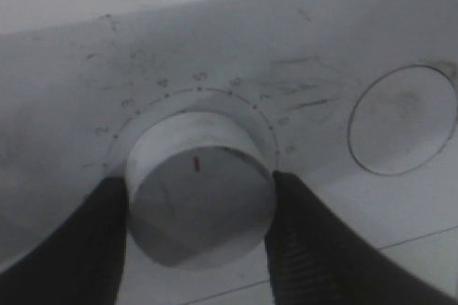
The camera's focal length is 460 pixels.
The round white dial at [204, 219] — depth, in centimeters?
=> 10.9 cm
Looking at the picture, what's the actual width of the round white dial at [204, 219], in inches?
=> 1.3 in
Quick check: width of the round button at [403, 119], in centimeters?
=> 3.5 cm
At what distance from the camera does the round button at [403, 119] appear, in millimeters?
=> 136 mm
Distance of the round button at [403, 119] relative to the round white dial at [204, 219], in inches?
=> 2.7 in
